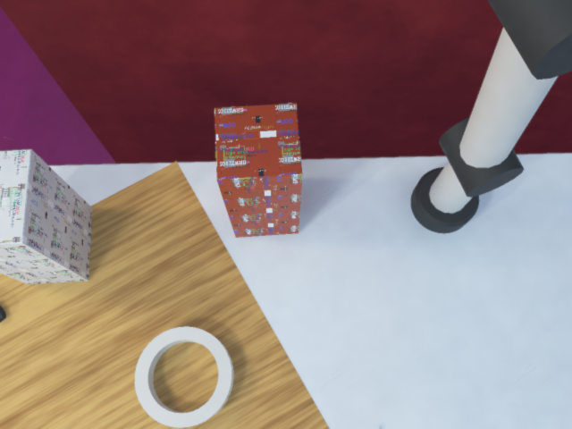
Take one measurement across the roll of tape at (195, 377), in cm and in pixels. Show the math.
True size ≈ 10.6 cm
Edges: (135, 377), (233, 377)
Apparent size = 233 - 135 = 98 px
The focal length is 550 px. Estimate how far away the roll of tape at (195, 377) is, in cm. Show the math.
Distance from the camera = focal length · true size / apparent size = 550 · 10.6 / 98 = 59.5 cm
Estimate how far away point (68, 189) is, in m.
0.604
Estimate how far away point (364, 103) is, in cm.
107.2
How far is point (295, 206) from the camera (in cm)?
57.0
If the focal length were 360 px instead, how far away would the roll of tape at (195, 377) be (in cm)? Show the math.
Distance from the camera = focal length · true size / apparent size = 360 · 10.6 / 98 = 38.9 cm
